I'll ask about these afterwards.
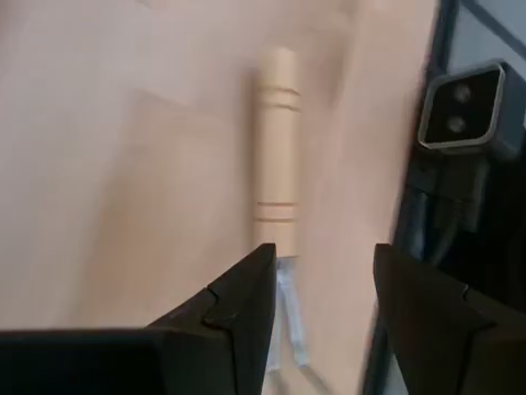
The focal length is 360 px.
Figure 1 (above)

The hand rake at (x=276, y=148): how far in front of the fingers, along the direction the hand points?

65 millimeters.

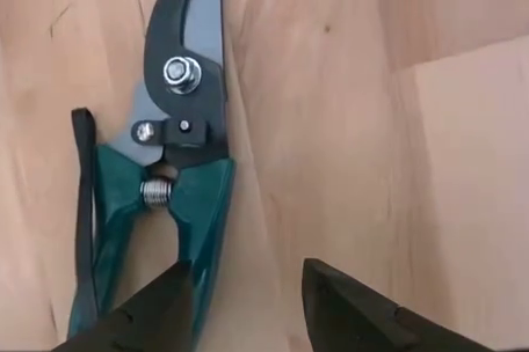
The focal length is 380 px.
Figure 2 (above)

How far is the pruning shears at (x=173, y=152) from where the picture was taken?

122 millimeters.

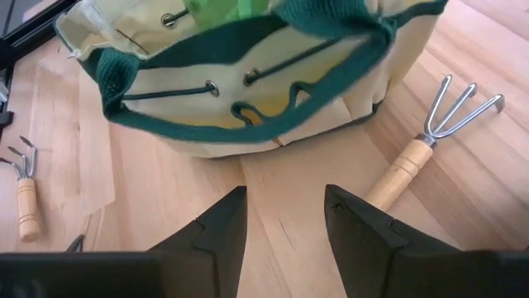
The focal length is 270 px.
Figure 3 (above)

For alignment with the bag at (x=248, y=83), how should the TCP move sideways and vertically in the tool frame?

18 millimeters to the left and 37 millimeters up.

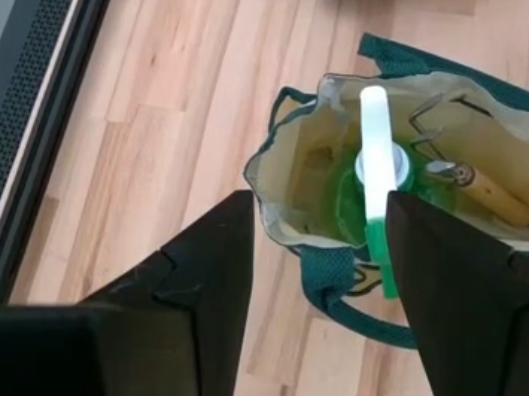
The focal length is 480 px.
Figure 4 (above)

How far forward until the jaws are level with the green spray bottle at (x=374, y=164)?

92 millimeters.

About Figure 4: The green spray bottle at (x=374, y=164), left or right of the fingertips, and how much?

30 millimeters to the right.

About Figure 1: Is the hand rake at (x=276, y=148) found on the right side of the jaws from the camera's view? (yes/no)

No.

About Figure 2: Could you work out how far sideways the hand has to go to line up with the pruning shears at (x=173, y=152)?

24 millimeters to the left.

